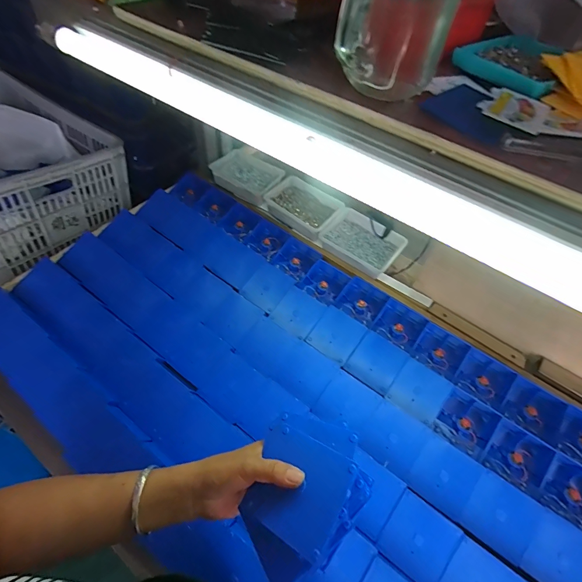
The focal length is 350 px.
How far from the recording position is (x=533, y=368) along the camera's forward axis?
0.68 m

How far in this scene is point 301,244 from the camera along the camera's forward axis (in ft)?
2.73

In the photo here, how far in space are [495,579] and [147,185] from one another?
1110mm

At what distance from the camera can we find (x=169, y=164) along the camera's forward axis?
3.304 feet

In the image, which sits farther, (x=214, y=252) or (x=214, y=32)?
(x=214, y=252)

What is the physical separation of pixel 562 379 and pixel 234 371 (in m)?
0.61

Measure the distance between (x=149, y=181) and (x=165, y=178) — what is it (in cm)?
4.5

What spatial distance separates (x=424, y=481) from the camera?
55.3cm

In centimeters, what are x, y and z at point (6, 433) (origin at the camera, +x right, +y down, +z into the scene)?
(-74.2, 37.1, 91.4)

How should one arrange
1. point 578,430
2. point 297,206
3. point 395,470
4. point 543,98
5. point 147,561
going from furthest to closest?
point 297,206
point 578,430
point 395,470
point 147,561
point 543,98

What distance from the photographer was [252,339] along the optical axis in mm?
667

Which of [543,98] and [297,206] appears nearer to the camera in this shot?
[543,98]

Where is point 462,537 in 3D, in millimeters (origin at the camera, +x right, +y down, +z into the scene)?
(241, 346, 491)

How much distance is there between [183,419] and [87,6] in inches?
23.16

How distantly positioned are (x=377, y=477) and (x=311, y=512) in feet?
0.84

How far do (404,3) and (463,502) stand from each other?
2.060 feet

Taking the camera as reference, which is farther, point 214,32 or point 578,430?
point 578,430

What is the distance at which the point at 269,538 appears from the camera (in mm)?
333

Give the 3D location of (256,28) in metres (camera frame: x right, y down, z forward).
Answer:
(-0.032, -0.246, 0.329)

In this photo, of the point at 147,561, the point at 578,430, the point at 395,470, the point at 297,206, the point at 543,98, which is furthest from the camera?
the point at 297,206

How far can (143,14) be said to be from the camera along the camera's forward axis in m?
0.45

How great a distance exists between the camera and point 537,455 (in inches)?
23.97

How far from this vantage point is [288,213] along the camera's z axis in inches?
33.65
